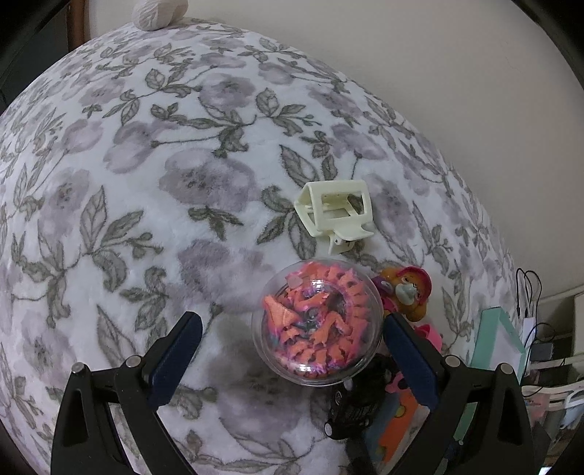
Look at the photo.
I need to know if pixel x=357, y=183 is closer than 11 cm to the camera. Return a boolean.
false
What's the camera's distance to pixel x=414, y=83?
I'd say 24.6 cm.
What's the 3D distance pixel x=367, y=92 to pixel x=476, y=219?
approx 27.0 cm
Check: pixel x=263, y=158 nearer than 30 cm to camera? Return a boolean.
true
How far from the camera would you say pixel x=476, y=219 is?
27.4 cm.
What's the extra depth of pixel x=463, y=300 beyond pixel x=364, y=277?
Something like 8.9 cm.
